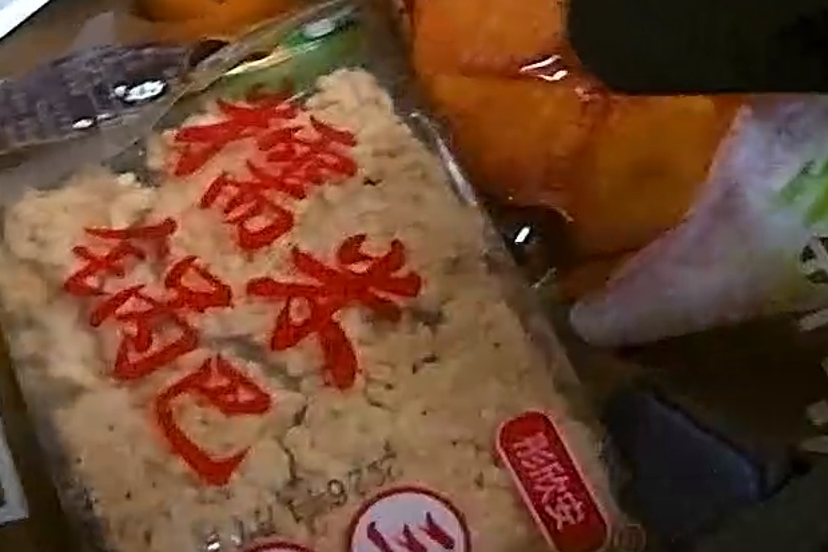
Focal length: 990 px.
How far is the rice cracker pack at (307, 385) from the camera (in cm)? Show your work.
True size ≈ 7.1 cm
Edges: (68, 509), (519, 276)
Size in pixels = sqrt((519 - 68)^2 + (509 - 276)^2) = 508 px
Depth = focal length * true size / size in pixels = 990 * 7.1 / 508 = 13.8 cm
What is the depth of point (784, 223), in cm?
14.9
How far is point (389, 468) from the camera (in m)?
0.125
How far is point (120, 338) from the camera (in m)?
0.133
